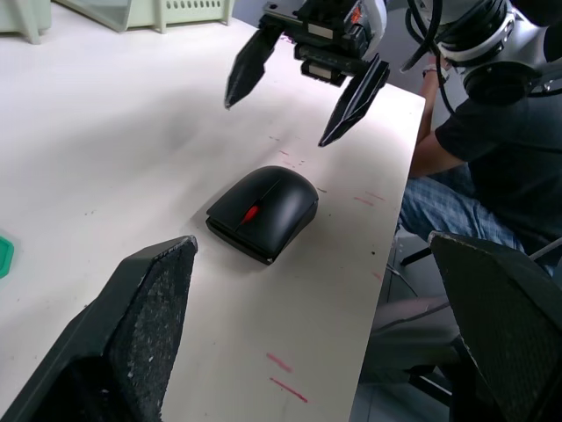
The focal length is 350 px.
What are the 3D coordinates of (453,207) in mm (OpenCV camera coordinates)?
(450, -13, 905)

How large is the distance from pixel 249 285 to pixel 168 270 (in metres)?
0.139

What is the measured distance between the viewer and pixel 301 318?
0.208 metres

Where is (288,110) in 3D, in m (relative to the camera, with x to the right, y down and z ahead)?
(0.008, -0.133, 0.449)

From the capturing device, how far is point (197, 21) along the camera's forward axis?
663mm

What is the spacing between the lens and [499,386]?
0.237 ft

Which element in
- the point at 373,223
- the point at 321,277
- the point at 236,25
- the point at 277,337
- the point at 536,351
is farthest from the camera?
the point at 236,25

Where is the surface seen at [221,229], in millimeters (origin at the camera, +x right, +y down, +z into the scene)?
(-40, 11, 229)

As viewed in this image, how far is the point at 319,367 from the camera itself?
18.7 centimetres

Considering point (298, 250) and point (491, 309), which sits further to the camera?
point (298, 250)

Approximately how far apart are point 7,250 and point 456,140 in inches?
32.14

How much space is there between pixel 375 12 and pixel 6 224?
268mm

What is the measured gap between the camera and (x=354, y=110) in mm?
237

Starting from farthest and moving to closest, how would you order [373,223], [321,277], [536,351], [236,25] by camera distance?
1. [236,25]
2. [373,223]
3. [321,277]
4. [536,351]

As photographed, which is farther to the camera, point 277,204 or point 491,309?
point 277,204

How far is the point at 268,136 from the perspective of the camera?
37.7 centimetres

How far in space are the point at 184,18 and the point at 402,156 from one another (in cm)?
44.3

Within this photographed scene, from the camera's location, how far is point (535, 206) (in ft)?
2.791

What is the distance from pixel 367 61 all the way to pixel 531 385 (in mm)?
230

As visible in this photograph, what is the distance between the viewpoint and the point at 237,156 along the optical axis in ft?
1.079

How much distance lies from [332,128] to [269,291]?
0.388 feet

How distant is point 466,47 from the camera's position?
0.990ft

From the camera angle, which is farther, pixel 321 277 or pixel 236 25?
pixel 236 25
